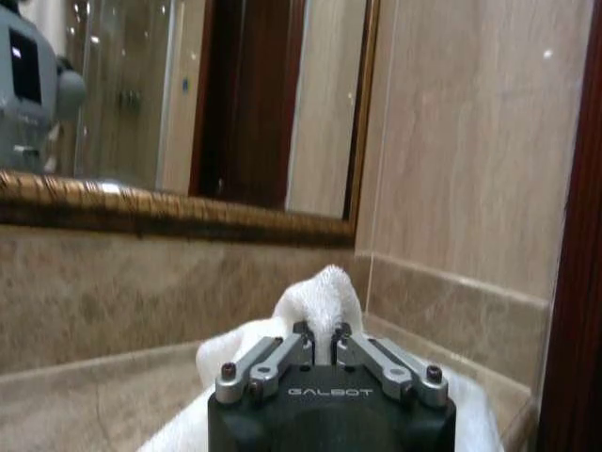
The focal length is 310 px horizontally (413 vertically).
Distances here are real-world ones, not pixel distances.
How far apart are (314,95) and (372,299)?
497 mm

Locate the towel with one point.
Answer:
[325,293]

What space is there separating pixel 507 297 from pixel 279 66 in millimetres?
963

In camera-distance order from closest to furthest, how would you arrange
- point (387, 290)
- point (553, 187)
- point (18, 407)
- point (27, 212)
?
point (18, 407), point (27, 212), point (553, 187), point (387, 290)

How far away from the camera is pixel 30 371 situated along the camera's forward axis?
13.55 inches

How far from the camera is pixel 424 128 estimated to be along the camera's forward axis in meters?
0.70

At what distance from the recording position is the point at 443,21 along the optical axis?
68.8 cm

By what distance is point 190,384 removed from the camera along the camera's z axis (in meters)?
0.38

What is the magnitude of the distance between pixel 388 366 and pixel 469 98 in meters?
0.64

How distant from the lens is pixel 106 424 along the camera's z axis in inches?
11.35

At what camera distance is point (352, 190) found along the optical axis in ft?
2.23

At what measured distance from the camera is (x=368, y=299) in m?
0.75

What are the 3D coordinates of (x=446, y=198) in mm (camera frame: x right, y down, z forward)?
(302, -50, 658)

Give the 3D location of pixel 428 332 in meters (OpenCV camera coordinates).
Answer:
(0.259, 0.162, 0.645)

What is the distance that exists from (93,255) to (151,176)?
1.59 meters

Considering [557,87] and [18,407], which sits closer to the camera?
[18,407]

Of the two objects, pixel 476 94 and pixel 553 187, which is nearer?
pixel 553 187

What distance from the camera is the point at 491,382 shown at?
527 mm
